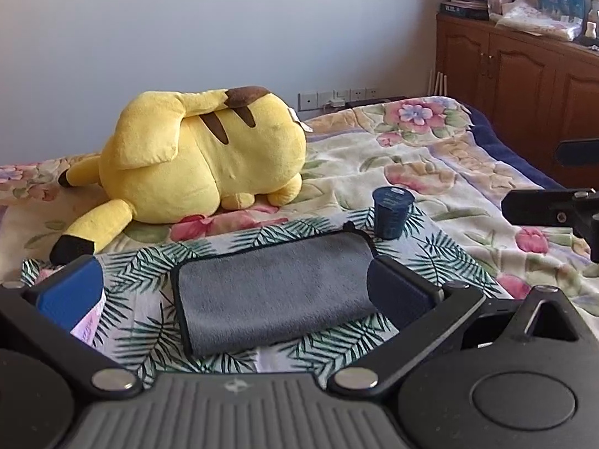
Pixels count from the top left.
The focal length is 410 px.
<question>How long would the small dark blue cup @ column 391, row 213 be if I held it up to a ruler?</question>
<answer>~83 millimeters.</answer>
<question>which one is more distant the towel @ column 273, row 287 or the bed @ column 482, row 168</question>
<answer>The bed.</answer>
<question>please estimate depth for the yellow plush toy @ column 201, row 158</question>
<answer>~705 millimeters.</answer>
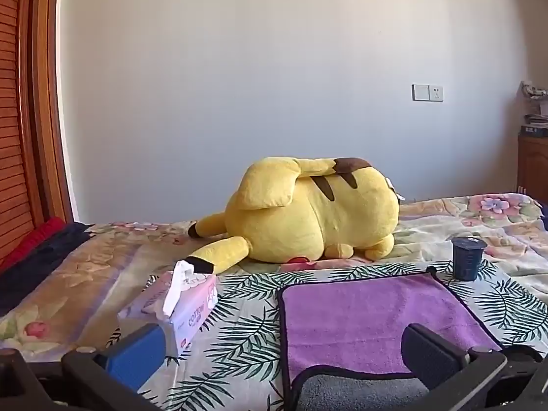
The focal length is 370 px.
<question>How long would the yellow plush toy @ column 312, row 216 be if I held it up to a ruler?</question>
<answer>~375 millimeters.</answer>
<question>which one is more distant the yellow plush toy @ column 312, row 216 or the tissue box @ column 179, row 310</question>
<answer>The yellow plush toy.</answer>
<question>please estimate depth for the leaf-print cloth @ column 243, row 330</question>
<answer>~494 millimeters.</answer>
